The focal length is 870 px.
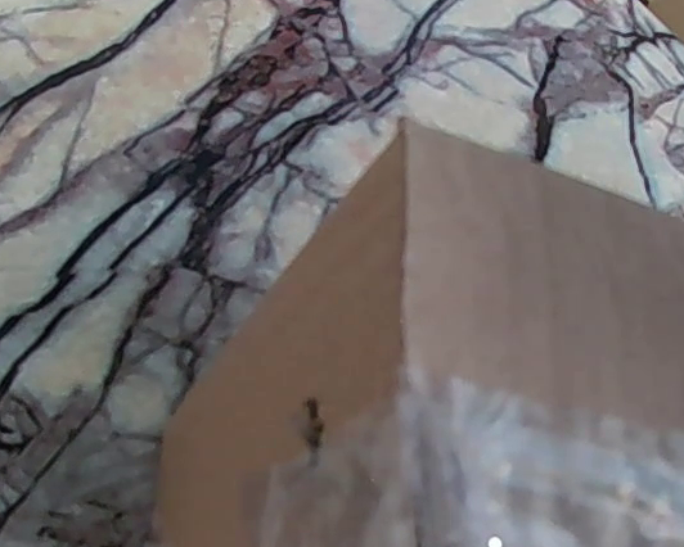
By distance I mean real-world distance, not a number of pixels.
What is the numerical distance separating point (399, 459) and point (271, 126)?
0.780 feet

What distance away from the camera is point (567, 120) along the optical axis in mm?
399

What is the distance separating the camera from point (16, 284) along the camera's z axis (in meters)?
0.258

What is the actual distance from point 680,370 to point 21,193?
0.221 m

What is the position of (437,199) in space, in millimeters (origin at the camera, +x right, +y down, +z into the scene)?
(13, -10, 119)

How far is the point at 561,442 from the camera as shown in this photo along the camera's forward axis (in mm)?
108

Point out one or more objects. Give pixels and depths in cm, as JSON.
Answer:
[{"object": "box", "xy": [637, 326], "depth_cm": 12.2}]

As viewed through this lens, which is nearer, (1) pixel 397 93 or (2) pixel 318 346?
(2) pixel 318 346

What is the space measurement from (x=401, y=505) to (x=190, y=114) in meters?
0.237

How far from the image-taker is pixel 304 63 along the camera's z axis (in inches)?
13.59

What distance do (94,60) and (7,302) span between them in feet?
0.335

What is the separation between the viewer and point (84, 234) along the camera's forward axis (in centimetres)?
27.5

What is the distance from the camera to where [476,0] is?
41.1 centimetres

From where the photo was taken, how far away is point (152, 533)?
238mm

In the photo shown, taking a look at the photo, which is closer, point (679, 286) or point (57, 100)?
point (679, 286)

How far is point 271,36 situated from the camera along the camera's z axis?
344 millimetres

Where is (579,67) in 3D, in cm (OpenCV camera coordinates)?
(12.0, -10.8, 42.2)

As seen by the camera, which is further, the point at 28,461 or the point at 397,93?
the point at 397,93
